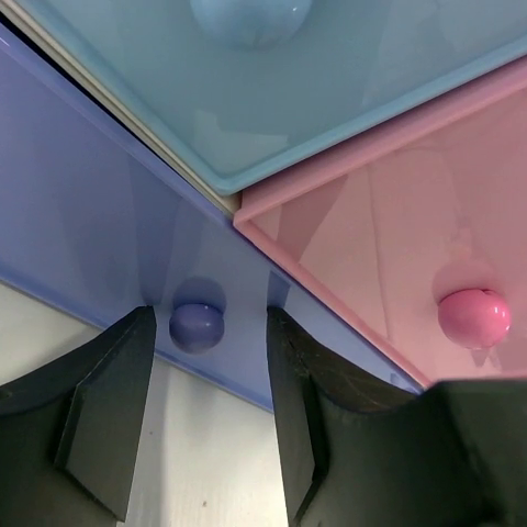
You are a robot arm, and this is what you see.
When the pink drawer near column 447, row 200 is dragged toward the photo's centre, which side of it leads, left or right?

left

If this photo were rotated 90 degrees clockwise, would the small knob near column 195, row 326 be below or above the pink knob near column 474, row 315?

above

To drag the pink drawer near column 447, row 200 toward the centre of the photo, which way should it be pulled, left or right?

left

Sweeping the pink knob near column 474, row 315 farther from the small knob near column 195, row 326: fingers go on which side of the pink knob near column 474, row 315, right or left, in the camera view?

left

